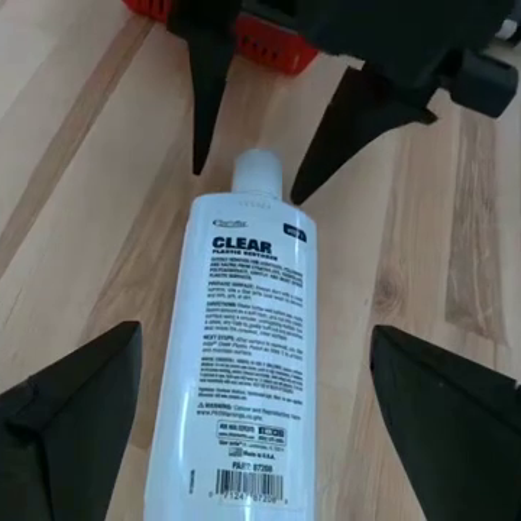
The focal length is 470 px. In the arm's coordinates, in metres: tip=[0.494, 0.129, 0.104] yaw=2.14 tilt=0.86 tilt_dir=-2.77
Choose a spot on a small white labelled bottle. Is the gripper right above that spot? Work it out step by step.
Small white labelled bottle: at (233, 443)
Going straight down, the gripper lands at: (189, 410)
Offset right in the picture ≈ 0.016 m
Offset up in the picture ≈ -0.012 m
Picture right, in the arm's axes = (cos(yaw), sin(yaw)) = (cos(2.14), sin(2.14)) = (-0.539, 0.842)
Picture up, in the arm's axes = (-sin(yaw), cos(yaw)) = (-0.842, -0.539)
Move = offset right × picture right + offset up × picture up = 0.016 × (-0.539, 0.842) + (-0.012) × (-0.842, -0.539) = (0.001, 0.020) m
Target = tip + move = (0.494, 0.129) + (0.001, 0.020) = (0.495, 0.149) m
Length of the move = √(0.001² + 0.020²) = 0.02002 m
Lined up (within 0.02 m)? 0.02002 ≥ 0.02, so no
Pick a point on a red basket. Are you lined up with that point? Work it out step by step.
Red basket: at (275, 48)
Going straight down, the gripper lands at: (189, 410)
Offset right in the picture ≈ 0.050 m
Offset up in the picture ≈ 0.225 m
Picture right, in the arm's axes = (cos(yaw), sin(yaw)) = (cos(2.14), sin(2.14)) = (-0.539, 0.842)
Picture up, in the arm's axes = (-sin(yaw), cos(yaw)) = (-0.842, -0.539)
Move = offset right × picture right + offset up × picture up = 0.050 × (-0.539, 0.842) + 0.225 × (-0.842, -0.539) = (-0.216, -0.079) m
Target = tip + move = (0.494, 0.129) + (-0.216, -0.079) = (0.278, 0.050) m
Length of the move = √((-0.216)² + (-0.079)²) = 0.230 m
Lined up (within 0.02 m)? 0.230 ≥ 0.02, so no
